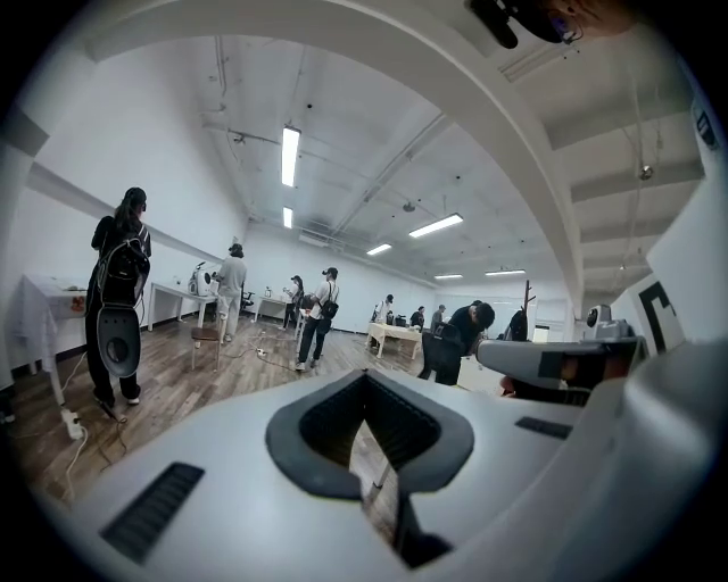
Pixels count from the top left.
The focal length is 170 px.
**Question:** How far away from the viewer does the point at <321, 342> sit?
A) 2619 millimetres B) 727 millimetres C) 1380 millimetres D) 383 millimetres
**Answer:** A

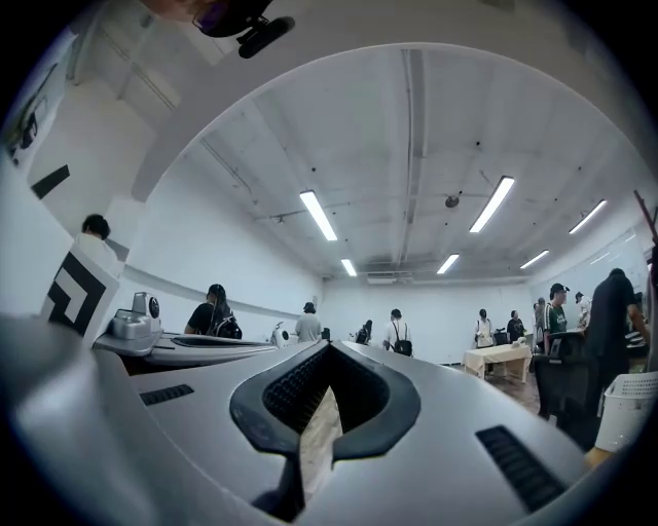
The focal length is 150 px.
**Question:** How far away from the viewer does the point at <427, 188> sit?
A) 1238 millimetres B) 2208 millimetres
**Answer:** B

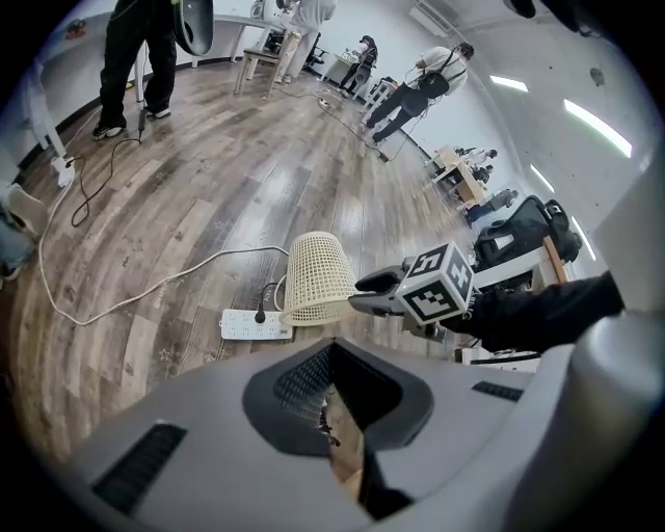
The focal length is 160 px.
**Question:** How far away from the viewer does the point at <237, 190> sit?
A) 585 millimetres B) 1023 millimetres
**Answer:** A

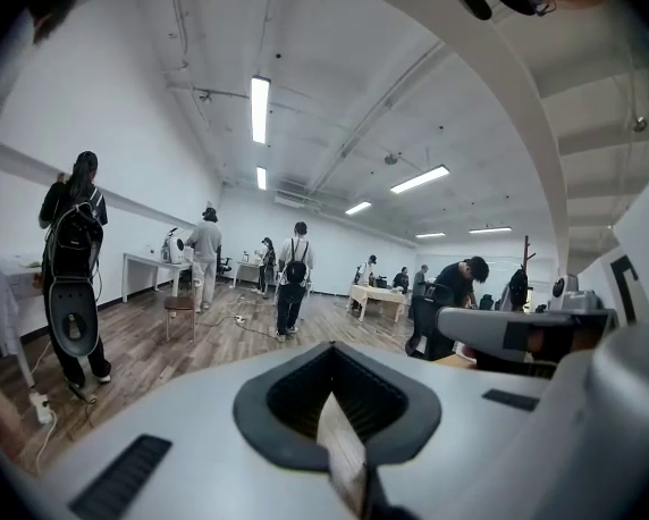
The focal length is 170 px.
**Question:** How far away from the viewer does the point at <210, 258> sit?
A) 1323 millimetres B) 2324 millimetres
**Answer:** B

